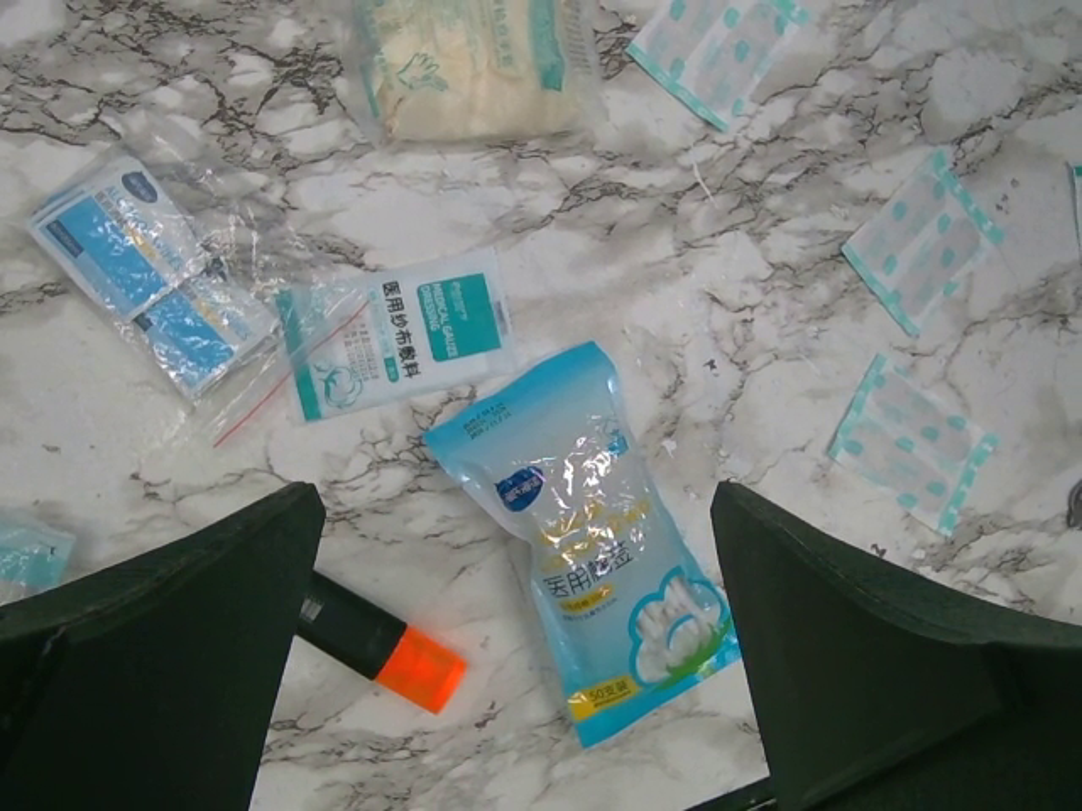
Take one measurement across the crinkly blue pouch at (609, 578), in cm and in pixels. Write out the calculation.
Real span ≈ 16.8 cm
Edge pixels: (509, 384), (672, 699)
Span in the image = √((672 − 509)² + (699 − 384)²) = 355 px
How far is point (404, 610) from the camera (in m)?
0.298
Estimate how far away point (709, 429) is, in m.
0.334
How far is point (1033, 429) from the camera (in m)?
0.380
